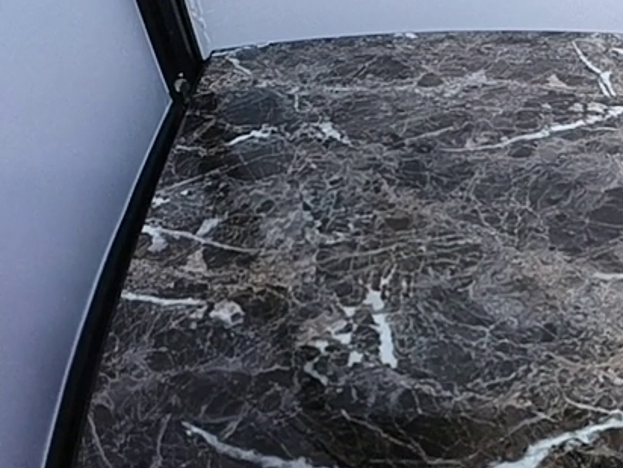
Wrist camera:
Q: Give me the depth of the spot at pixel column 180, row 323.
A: 236 millimeters.
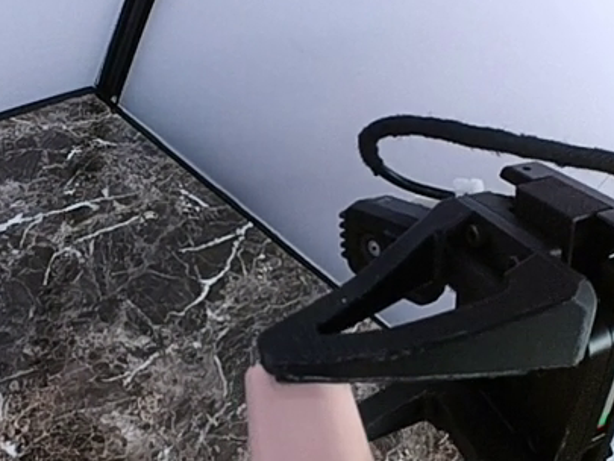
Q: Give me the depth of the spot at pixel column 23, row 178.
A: 496 millimeters.
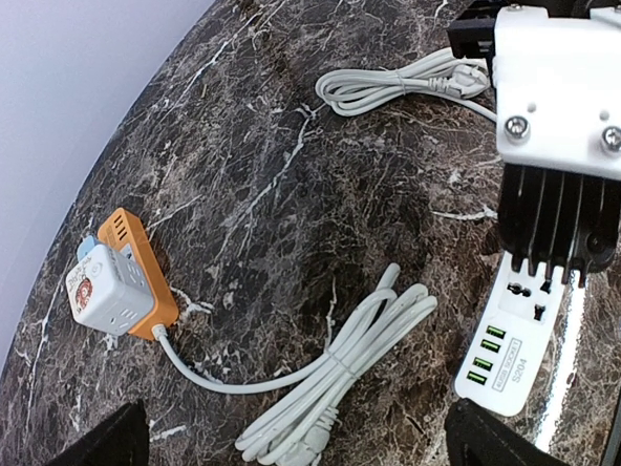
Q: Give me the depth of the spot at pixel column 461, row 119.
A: 313 millimeters.
